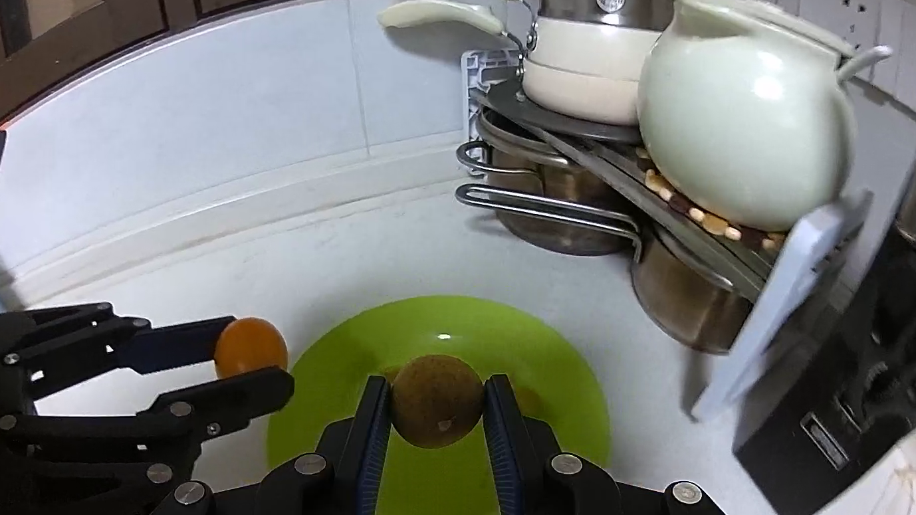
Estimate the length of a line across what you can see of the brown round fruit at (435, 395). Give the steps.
Physical span ≈ 2.7 cm
Edge pixels: (429, 354), (444, 447)
Span in pixels = √((444 − 429)² + (447 − 354)²) = 94 px
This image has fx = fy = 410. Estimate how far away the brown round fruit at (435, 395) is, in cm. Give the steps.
Distance = focal length × physical span / span in pixels = 410 × 2.7 / 94 = 11.8 cm
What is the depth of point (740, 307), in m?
0.244
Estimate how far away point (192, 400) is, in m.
0.109
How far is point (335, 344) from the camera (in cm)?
29.8
